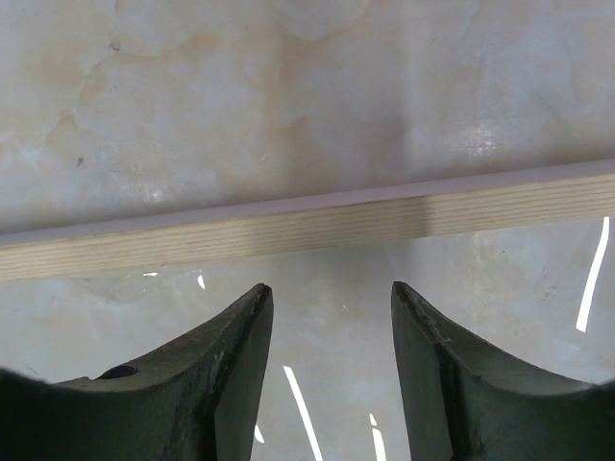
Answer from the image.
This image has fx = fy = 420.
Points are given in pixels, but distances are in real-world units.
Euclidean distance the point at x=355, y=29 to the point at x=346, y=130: 3.4cm
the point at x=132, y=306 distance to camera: 19.0cm
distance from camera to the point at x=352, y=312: 17.3cm
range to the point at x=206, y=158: 16.3cm
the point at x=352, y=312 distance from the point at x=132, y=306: 9.7cm
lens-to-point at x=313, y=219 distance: 14.2cm
